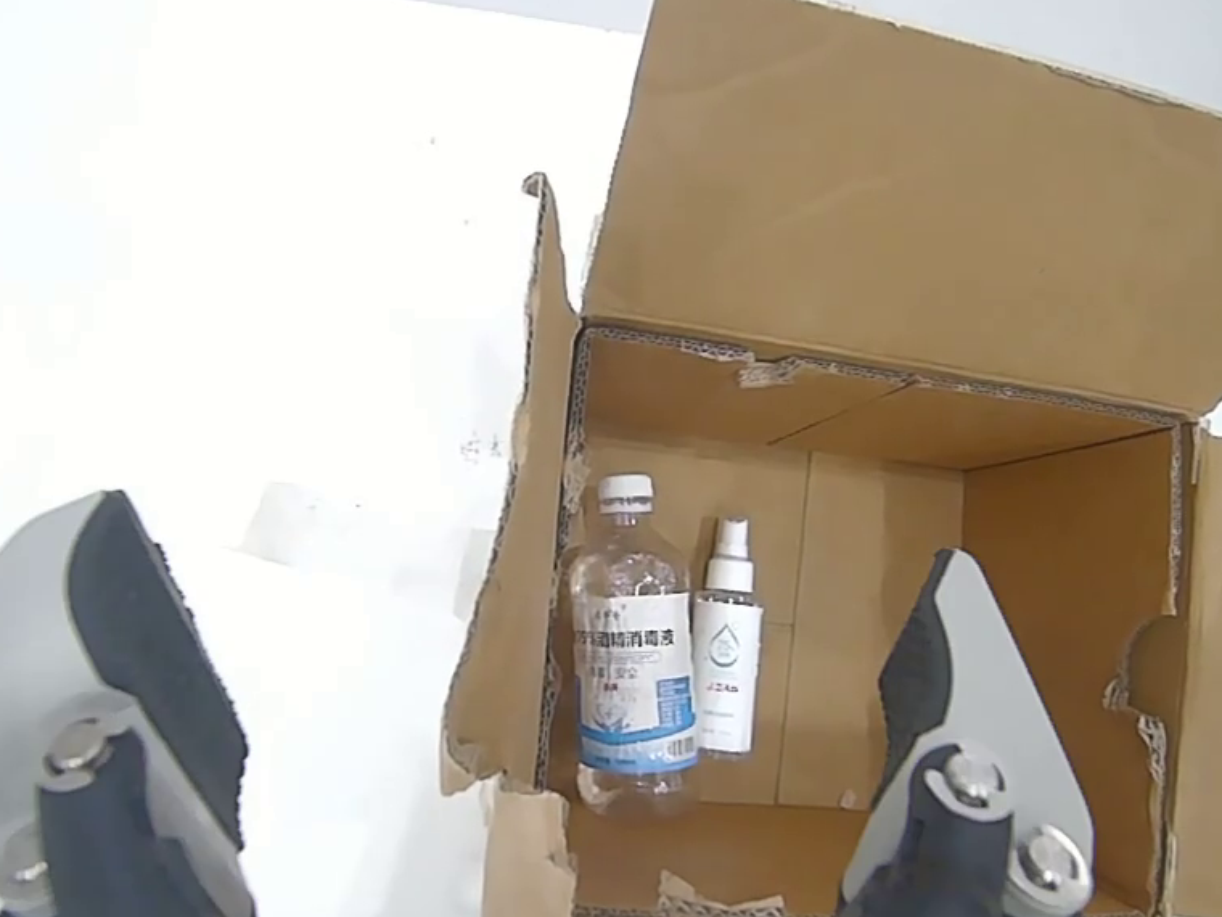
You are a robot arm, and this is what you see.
### What would a ruler say the bottle @ 629,584 is, lengthwise?
175 millimeters.

### From this photo, how wide is the printed label @ 637,721?
57 millimeters.

### For a two-finger grasp, how wide is the bottle @ 629,584?
59 millimeters.

### Need the printed label @ 637,721's length.
90 millimeters.

